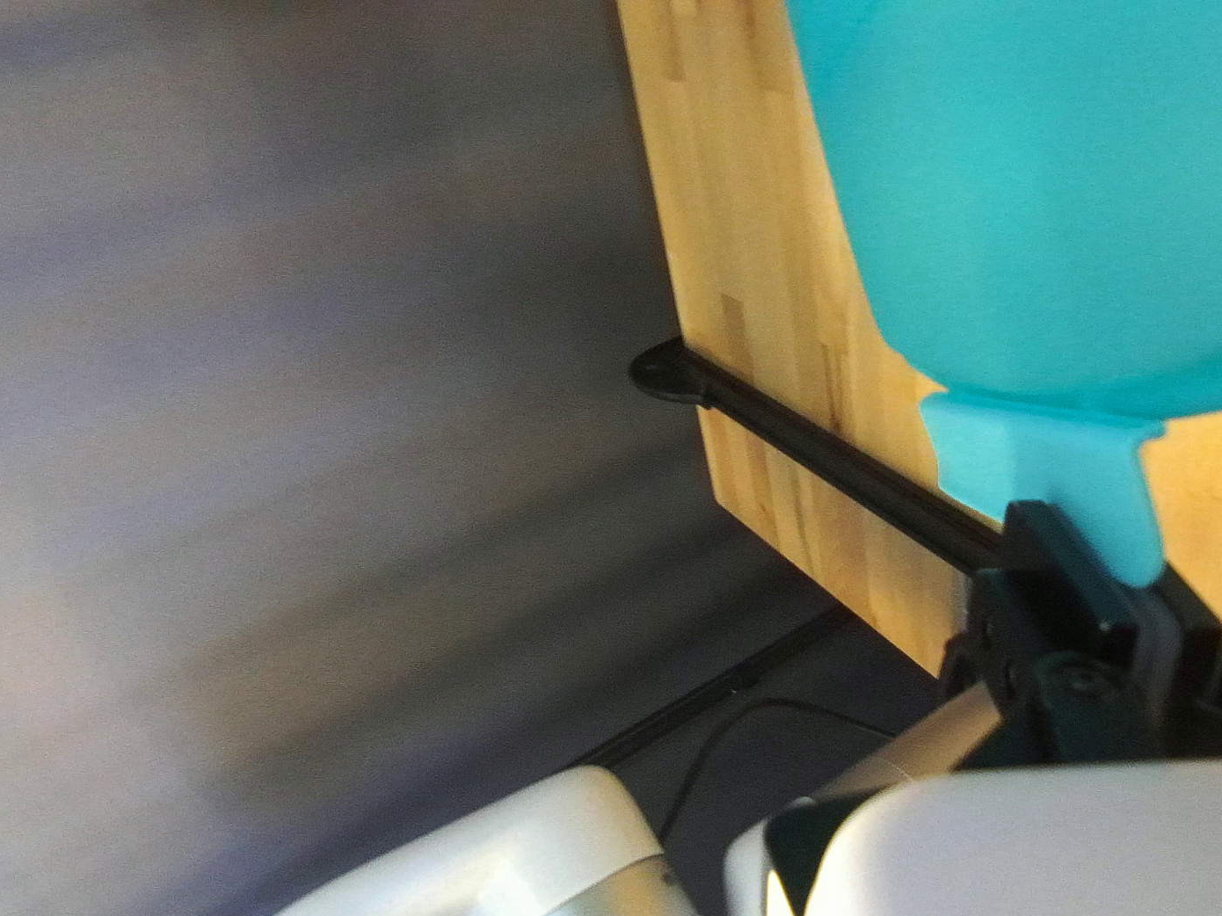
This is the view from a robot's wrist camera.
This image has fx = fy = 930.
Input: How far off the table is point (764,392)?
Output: Approximately 0.000 metres.
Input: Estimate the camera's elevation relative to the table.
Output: Approximately 0.290 metres.
